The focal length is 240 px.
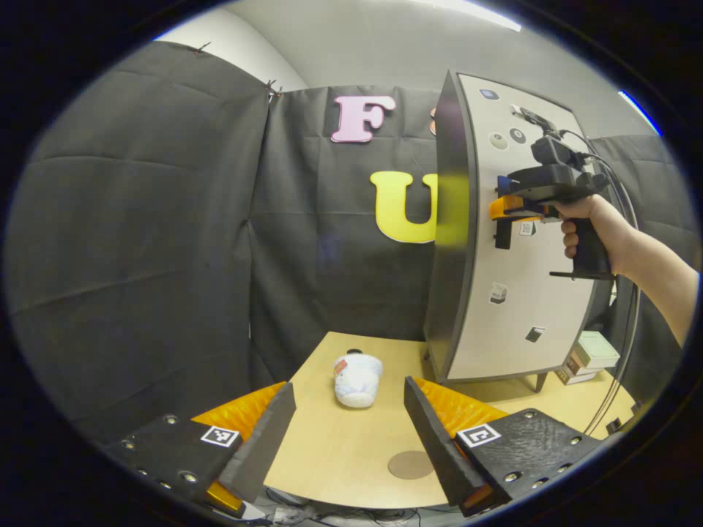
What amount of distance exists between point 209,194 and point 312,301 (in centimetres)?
64.3

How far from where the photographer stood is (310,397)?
542 millimetres

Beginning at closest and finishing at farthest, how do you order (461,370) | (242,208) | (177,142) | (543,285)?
(543,285) < (461,370) < (177,142) < (242,208)

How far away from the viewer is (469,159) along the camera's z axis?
1.156ft

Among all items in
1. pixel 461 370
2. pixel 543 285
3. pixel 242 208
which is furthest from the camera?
pixel 242 208

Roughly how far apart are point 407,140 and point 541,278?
2.603 feet

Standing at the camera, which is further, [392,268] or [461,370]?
[392,268]

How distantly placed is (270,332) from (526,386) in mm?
1078

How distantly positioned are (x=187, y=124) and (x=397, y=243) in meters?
0.957

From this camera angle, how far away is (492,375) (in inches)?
15.58

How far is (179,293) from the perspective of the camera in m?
0.607

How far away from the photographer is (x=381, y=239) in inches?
34.35

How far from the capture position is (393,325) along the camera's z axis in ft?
3.027

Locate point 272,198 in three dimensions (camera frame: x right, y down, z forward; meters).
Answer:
(-0.336, -0.313, 0.917)

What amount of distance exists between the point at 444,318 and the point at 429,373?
331 millimetres

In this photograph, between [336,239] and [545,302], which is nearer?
[545,302]

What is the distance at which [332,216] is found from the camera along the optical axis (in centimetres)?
89.8

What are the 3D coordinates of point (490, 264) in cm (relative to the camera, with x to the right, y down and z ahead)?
(25.4, 0.1, 37.4)

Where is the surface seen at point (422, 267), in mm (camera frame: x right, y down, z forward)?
(270, 17, 854)

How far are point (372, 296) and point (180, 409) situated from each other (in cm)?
93.9

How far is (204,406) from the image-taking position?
0.608m

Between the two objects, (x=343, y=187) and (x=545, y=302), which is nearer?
(x=545, y=302)

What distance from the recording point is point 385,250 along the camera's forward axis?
87.5 cm
